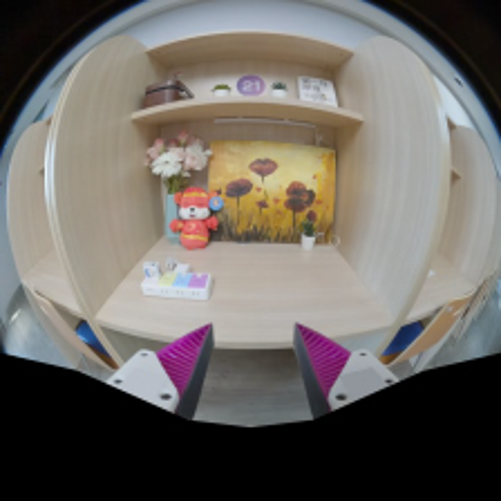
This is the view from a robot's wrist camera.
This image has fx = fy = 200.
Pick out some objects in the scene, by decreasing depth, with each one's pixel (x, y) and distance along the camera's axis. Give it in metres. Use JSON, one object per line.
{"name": "yellow flower painting", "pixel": [267, 188], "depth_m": 0.722}
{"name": "small potted plant", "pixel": [309, 222], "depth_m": 0.719}
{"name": "light blue vase", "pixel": [171, 209], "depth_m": 0.690}
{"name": "red plush toy", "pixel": [195, 222], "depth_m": 0.685}
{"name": "pink and white flowers", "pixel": [173, 162], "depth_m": 0.593}
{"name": "purple round sign", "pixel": [249, 86], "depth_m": 0.585}
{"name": "blue chair", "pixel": [388, 352], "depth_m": 0.536}
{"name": "small potted plant", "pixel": [278, 90], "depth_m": 0.478}
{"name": "small potted plant", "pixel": [220, 90], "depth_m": 0.475}

